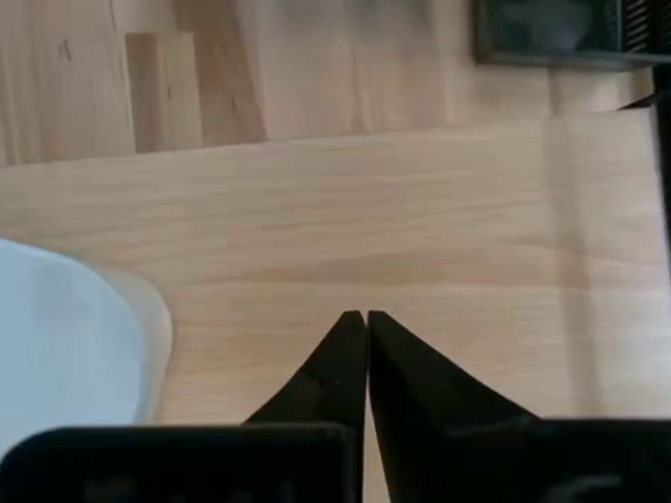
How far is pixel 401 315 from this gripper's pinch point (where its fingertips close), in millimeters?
72

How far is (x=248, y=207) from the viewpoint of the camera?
6.65 inches

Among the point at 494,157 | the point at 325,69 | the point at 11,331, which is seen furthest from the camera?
the point at 325,69

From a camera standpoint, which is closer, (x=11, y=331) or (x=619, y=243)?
(x=11, y=331)

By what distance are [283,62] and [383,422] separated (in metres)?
0.28

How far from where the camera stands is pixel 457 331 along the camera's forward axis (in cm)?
18.3

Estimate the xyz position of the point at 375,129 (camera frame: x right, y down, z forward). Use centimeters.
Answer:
(2.8, -8.8, 32.7)

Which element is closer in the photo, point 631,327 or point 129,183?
point 129,183

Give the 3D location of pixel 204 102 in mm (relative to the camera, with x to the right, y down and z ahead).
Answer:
(-88, -100, 303)

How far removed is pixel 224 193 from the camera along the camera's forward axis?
0.549ft

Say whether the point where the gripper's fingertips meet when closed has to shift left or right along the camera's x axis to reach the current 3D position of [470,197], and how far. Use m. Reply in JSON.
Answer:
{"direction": "right", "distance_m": 0.046}

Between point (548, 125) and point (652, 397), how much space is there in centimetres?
12.7

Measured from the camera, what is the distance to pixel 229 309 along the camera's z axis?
0.549 ft

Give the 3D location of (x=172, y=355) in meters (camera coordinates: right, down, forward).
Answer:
(-0.059, 0.038, 0.164)

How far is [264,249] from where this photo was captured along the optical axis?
170 mm

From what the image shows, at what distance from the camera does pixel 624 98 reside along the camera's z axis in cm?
37.0

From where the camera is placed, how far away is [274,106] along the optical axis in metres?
0.31

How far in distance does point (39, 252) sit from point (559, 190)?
202mm

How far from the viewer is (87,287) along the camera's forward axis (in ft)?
0.52

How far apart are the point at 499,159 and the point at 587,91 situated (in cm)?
24.0

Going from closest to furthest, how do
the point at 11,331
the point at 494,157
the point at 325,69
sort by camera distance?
the point at 11,331, the point at 494,157, the point at 325,69

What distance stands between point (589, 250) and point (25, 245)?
0.22 m

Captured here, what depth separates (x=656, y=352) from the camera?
7.88 inches

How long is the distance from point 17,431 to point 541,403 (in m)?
0.20

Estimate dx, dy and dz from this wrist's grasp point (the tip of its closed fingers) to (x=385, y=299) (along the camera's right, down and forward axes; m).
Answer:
(0.011, 0.000, 0.069)

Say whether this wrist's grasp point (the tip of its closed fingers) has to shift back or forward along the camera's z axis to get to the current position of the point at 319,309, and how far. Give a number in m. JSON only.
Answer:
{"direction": "forward", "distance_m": 0.064}

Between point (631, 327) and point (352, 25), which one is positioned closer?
point (631, 327)
